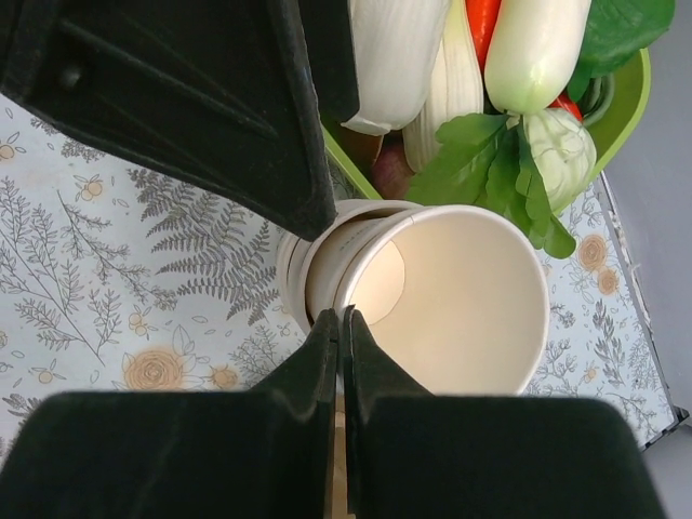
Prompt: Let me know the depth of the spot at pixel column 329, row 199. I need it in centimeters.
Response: 12.2 centimeters.

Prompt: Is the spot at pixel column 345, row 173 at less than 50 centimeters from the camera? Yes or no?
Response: Yes.

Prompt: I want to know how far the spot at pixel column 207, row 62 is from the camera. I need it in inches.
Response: I'd say 3.7 inches.

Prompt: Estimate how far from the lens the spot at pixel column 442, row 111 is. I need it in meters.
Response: 0.285 meters or so.

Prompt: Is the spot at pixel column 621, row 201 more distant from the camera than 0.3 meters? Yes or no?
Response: Yes.

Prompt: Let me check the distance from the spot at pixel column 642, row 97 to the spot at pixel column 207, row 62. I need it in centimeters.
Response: Approximately 40.2 centimeters.

